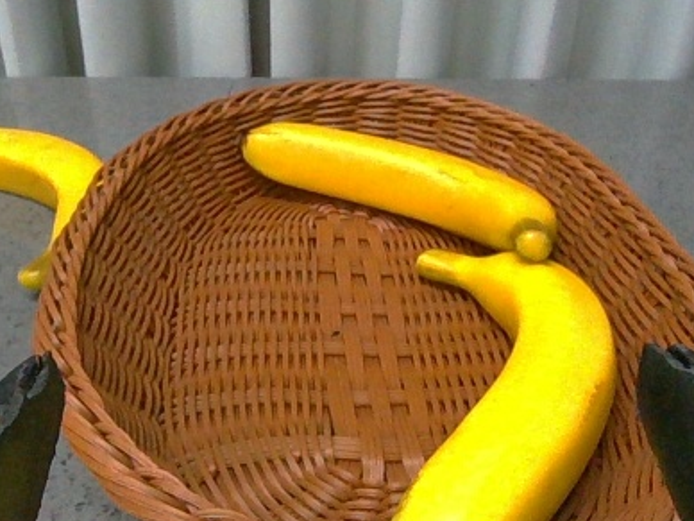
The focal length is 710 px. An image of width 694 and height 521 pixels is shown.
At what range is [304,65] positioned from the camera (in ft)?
2.16

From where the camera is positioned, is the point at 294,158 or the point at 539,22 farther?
the point at 539,22

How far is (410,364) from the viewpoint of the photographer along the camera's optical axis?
1.054 ft

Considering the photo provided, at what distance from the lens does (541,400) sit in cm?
25.8

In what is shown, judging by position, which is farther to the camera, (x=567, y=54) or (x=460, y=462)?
(x=567, y=54)

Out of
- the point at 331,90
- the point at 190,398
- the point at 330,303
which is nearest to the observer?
the point at 190,398

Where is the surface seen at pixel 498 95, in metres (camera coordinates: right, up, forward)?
(0.133, 0.146, 0.637)

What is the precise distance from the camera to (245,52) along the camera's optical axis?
0.64 m

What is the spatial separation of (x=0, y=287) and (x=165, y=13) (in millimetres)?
367

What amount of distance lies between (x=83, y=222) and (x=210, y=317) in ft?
0.25

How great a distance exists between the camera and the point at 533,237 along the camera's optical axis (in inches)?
13.58

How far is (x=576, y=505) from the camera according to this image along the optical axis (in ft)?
0.85

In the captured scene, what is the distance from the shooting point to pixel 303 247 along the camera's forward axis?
391 millimetres

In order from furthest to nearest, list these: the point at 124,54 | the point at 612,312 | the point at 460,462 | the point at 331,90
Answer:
the point at 124,54
the point at 331,90
the point at 612,312
the point at 460,462

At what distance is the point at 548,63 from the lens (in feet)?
2.19

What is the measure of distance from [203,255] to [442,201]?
130 mm

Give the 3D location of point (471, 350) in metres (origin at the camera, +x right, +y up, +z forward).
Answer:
(0.055, -0.040, 0.332)

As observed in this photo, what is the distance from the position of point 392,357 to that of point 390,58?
0.42 metres

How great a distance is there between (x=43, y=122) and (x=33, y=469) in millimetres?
518

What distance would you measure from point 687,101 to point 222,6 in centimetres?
41.4

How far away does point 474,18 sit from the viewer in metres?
0.66

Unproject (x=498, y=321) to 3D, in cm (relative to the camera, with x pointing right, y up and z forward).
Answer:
(6.8, -2.7, 33.7)
